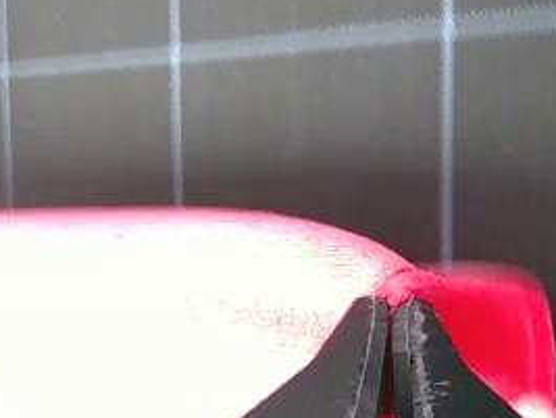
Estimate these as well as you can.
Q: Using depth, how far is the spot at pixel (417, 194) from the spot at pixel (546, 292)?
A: around 47 mm
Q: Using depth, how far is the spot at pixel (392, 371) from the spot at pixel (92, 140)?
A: around 226 mm
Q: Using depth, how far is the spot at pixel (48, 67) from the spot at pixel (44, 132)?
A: around 26 mm
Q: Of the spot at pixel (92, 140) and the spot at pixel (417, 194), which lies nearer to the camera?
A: the spot at pixel (417, 194)
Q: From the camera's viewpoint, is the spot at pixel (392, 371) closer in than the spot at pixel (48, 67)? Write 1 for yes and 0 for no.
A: 1
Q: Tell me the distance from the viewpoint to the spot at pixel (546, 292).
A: around 205 mm
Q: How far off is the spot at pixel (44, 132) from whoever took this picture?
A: around 345 mm
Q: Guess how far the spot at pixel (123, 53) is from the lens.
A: around 310 mm
